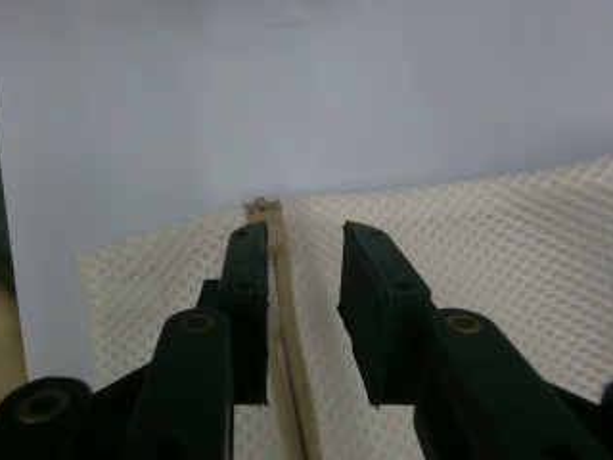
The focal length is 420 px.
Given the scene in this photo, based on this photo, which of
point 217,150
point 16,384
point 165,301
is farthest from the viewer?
point 16,384

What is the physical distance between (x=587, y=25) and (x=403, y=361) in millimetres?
178

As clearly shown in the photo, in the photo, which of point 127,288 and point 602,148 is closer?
point 127,288

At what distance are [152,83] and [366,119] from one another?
0.083 m

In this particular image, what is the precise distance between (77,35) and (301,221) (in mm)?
113

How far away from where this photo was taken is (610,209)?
5.91 inches

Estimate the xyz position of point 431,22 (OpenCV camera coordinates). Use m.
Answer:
(0.050, -0.084, 0.171)

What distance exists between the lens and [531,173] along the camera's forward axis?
15.5 centimetres

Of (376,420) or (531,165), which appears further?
(531,165)

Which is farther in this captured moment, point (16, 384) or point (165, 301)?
point (16, 384)

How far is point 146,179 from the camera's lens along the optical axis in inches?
5.86

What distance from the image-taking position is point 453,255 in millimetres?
156

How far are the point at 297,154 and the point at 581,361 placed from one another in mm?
119

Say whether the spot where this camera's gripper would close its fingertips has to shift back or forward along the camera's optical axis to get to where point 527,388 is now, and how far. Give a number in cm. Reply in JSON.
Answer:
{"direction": "back", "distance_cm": 5.5}

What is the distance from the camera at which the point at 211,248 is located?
13.7cm

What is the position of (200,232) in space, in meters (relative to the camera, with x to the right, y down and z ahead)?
(-0.036, 0.001, 0.138)

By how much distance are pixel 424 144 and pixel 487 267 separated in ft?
0.167

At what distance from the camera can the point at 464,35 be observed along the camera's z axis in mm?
172

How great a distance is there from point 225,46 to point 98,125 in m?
0.057

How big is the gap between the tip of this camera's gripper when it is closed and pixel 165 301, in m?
0.051

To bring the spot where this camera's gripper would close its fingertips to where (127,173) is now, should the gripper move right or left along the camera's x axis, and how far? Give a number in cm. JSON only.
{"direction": "left", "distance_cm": 6.5}

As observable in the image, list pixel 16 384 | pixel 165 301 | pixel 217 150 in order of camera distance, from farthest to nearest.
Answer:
pixel 16 384
pixel 217 150
pixel 165 301

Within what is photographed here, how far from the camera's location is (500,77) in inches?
6.73

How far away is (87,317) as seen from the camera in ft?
0.451

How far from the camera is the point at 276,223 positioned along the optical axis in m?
0.143

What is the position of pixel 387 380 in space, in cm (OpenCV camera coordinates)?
(1.4, 2.7, 7.6)

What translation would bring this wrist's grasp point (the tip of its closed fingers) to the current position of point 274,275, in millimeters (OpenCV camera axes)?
(-10, 9, 26)
